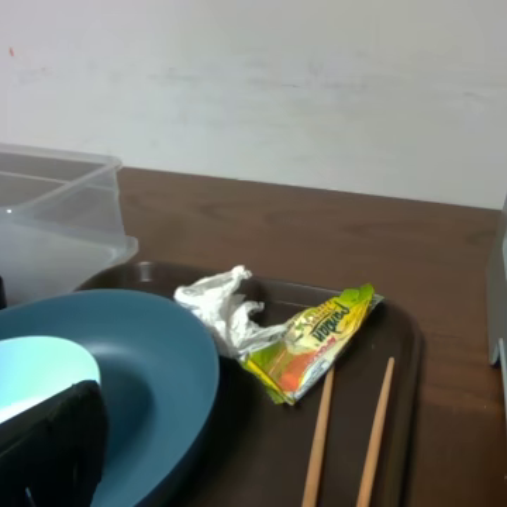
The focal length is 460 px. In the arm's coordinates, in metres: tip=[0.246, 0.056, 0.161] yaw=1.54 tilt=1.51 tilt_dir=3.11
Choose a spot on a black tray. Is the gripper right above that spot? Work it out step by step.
Black tray: at (249, 469)
Where the gripper would land: below the picture
Gap right in the picture ≈ -0.045 m
Gap up in the picture ≈ 0.106 m
Picture right, in the arm's axes = (cos(yaw), sin(yaw)) = (cos(1.54), sin(1.54)) = (0.031, 1.000)
Picture up, in the arm's axes = (-sin(yaw), cos(yaw)) = (-1.000, 0.031)
Move = gap right × picture right + gap up × picture up = -0.045 × (0.031, 1.000) + 0.106 × (-1.000, 0.031) = (-0.107, -0.042) m
Goal = tip + move = (0.246, 0.056) + (-0.107, -0.042) = (0.139, 0.014) m
Length of the move = √((-0.107)² + (-0.042)²) = 0.115 m
Lined up (within 0.02 m)? 0.115 ≥ 0.02, so no
